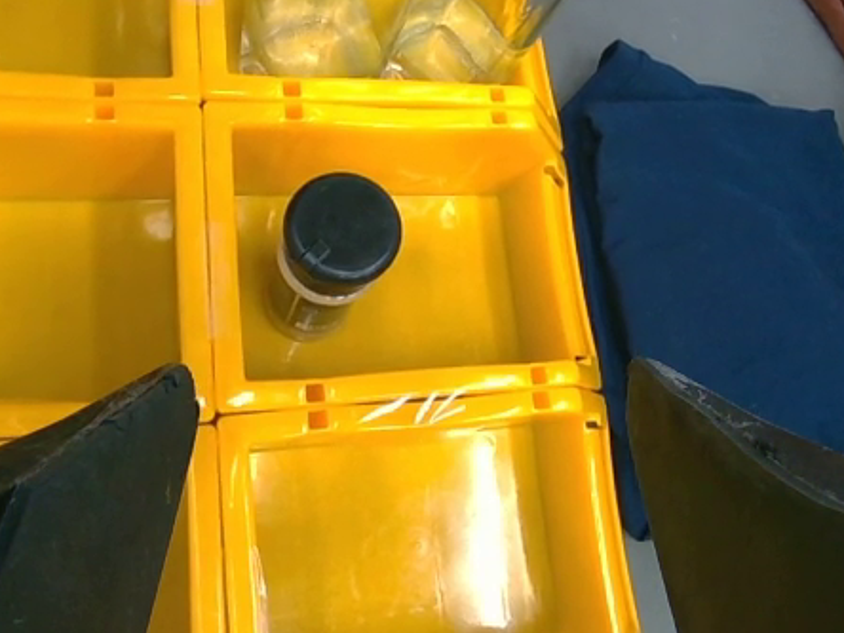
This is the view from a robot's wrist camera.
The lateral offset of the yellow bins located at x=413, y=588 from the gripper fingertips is 0.3 centimeters to the right.
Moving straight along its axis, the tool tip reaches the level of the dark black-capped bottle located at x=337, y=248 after 9.0 centimeters.
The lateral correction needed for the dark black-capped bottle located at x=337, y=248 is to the left.
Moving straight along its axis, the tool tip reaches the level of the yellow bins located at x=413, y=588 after 2.9 centimeters.
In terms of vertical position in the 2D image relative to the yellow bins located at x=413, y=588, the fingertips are further up.
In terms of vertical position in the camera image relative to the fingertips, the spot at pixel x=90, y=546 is further down.
